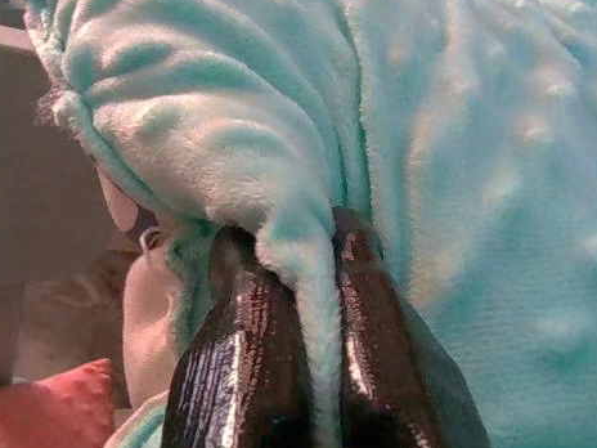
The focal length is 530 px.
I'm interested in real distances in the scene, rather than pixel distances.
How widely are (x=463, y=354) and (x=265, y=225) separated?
48 millimetres

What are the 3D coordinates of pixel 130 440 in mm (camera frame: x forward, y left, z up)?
(97, 31, -41)

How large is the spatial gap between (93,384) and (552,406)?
439mm

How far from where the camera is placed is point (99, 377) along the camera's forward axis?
0.465 meters

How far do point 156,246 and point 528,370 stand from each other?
0.077 meters

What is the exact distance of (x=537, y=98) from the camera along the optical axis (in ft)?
0.443

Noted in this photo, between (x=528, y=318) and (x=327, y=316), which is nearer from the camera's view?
(x=327, y=316)

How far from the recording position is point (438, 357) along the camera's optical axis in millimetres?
69

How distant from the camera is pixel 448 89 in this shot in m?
0.127

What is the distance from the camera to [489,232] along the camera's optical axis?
0.109m

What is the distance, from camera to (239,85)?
10.4cm

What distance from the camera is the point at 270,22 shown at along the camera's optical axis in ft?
0.399

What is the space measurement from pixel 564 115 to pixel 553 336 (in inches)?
2.36

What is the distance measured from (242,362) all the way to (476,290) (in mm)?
59

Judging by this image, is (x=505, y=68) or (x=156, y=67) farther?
(x=505, y=68)

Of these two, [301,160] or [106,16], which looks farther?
[106,16]

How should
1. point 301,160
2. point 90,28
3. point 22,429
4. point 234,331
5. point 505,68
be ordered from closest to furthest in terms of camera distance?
point 234,331 < point 301,160 < point 90,28 < point 505,68 < point 22,429

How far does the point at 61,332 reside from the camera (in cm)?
85.9

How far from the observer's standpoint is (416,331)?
68 mm

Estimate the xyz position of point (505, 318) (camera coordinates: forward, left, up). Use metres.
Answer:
(0.102, -0.039, -0.018)

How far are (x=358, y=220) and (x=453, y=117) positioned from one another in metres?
0.049

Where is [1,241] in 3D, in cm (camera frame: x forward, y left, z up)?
(35.0, 20.7, -1.2)

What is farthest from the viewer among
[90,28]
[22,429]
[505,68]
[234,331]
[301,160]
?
[22,429]
